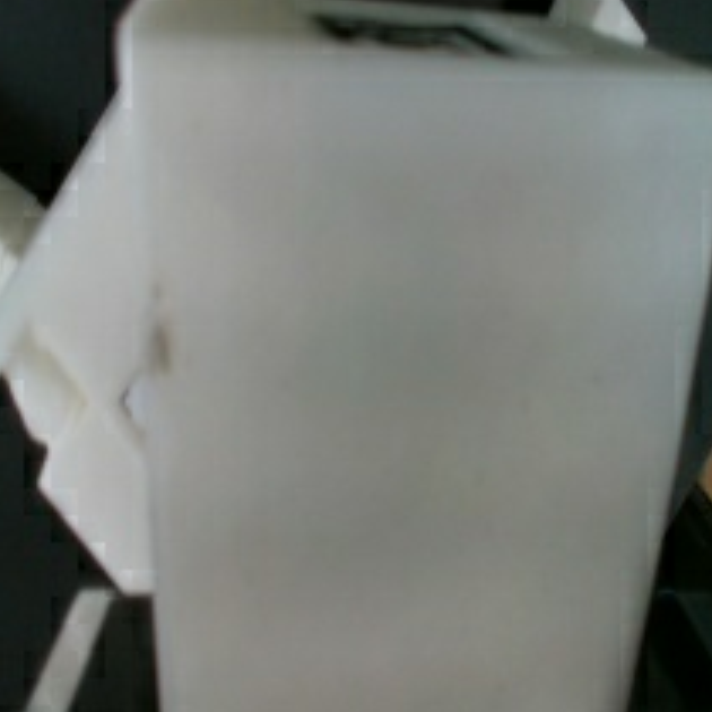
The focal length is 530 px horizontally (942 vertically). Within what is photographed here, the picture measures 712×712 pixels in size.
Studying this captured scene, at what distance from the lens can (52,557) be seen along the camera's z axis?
238 millimetres

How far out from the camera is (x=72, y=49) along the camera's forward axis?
190 mm

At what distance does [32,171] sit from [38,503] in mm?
82

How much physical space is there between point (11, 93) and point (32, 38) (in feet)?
0.045

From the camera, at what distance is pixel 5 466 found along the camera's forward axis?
0.224 m

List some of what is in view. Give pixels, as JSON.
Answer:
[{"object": "cabinet", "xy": [394, 381]}]

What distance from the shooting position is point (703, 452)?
0.972 ft

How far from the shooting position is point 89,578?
243 millimetres

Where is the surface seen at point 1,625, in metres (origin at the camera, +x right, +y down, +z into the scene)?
(-0.160, 0.068, 0.242)

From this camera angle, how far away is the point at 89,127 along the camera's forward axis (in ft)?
0.650

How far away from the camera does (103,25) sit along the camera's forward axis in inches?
7.48

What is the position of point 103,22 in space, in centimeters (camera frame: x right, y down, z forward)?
(-9.0, -6.7, 19.0)

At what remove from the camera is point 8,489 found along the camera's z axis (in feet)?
0.743
